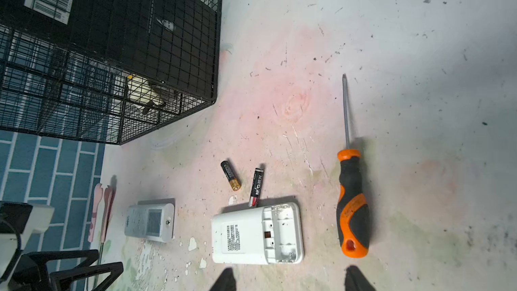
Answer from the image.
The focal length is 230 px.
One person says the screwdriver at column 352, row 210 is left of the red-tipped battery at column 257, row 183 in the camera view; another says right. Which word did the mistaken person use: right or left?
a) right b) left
b
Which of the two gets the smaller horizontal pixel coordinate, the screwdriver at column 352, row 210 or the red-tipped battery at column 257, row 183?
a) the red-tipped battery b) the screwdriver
a
